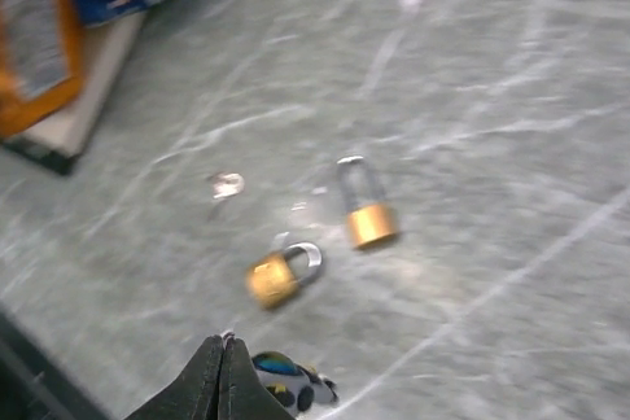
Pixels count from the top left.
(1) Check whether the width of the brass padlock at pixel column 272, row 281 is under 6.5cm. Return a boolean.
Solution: True
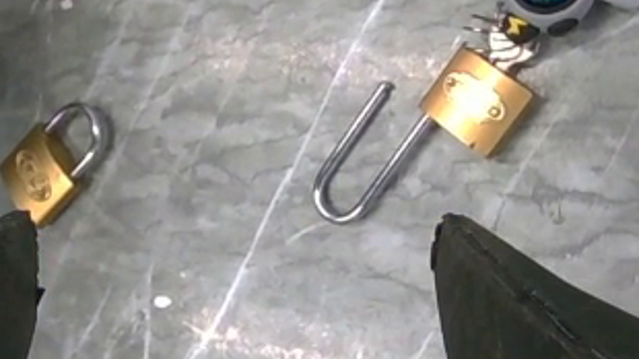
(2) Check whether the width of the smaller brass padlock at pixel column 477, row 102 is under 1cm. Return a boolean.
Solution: False
